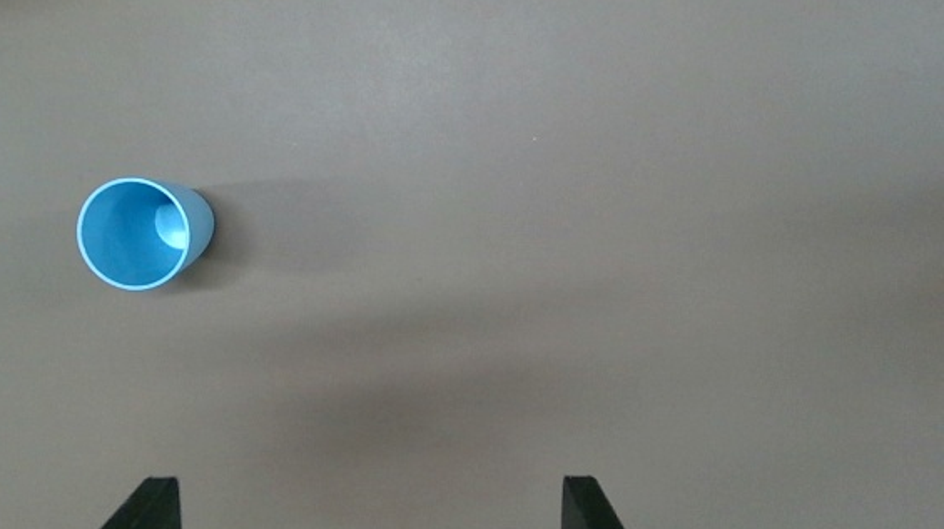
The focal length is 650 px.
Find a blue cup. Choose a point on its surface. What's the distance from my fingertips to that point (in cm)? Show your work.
Where the fingertips would meet: pixel (373, 490), depth ≈ 16.4 cm
Blue cup: pixel (144, 229), depth ≈ 54.2 cm
Forward = object depth - fingertip depth = 54.2 - 16.4 = 37.8 cm
Right of the fingertips ≈ -21.7 cm
Down from the fingertips ≈ -7.6 cm
Distance = √(forward² + right² + down²) = √(37.8² + (-21.7)² + (-7.6)²) = 44.2 cm
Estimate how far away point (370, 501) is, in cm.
60.1
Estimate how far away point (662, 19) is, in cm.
54.4
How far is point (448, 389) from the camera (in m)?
0.587
